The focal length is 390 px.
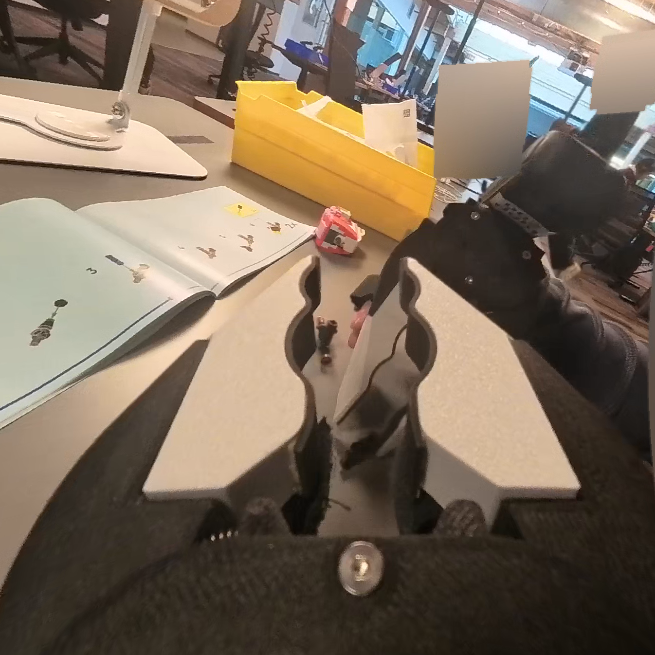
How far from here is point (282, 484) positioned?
0.073 meters

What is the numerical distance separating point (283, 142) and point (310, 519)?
462 millimetres

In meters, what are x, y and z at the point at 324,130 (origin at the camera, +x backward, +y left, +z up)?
(-0.477, 0.002, 0.247)

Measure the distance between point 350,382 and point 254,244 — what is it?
20.3cm

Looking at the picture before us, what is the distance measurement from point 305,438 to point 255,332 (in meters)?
0.034

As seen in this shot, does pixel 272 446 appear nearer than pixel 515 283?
Yes

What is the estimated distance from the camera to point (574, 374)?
27.9cm

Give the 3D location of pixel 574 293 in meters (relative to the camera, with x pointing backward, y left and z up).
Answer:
(-3.347, -2.262, 0.314)

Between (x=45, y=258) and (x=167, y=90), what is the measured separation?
3.840m

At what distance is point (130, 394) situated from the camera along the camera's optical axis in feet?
0.671

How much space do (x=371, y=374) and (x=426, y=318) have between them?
11.9 centimetres

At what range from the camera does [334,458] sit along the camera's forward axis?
21.5 cm

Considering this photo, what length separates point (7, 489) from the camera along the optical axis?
0.516 feet

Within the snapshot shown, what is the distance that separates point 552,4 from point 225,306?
650.4cm

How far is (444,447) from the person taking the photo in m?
0.069

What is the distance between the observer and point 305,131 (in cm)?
48.5

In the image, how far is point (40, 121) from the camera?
0.392m

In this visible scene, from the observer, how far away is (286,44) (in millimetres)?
3682

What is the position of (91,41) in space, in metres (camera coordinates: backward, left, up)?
(-3.291, 1.928, 2.370)
